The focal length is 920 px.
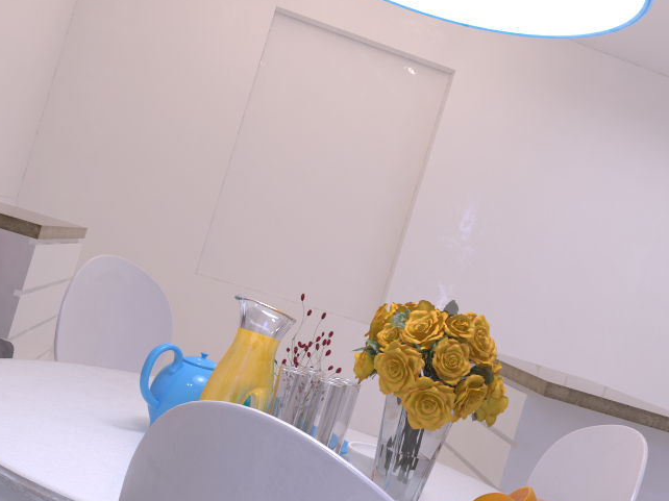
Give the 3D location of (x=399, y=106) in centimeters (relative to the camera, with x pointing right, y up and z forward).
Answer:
(44, 96, 623)

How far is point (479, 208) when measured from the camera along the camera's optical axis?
6.17 meters

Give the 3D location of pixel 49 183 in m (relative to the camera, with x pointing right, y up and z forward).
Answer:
(-1.75, 0.41, 5.82)

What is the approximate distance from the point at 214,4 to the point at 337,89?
0.94m

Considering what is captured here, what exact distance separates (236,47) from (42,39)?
1.21 meters

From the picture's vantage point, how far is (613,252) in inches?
248

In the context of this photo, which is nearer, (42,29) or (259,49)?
(42,29)

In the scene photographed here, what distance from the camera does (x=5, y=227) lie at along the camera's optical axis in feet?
9.49

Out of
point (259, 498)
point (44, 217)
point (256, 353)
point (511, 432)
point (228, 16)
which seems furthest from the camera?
point (228, 16)

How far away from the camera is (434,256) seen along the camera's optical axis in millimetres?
6136

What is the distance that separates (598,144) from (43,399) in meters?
5.35

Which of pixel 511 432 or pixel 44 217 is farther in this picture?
pixel 44 217

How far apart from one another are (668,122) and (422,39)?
182 centimetres

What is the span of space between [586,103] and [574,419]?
3.87m

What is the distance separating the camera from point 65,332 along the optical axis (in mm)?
2226

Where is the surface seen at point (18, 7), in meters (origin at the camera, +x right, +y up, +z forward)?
(-1.52, 1.17, 4.61)

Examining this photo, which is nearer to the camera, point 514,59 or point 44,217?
point 44,217

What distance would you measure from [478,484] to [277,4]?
461 cm

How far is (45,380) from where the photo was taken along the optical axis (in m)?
1.68

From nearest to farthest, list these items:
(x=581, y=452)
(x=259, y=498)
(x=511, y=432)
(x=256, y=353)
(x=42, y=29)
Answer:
(x=259, y=498)
(x=256, y=353)
(x=581, y=452)
(x=511, y=432)
(x=42, y=29)

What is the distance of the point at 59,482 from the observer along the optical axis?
1.12 meters

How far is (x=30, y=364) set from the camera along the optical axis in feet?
5.90

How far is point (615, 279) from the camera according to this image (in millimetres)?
6298
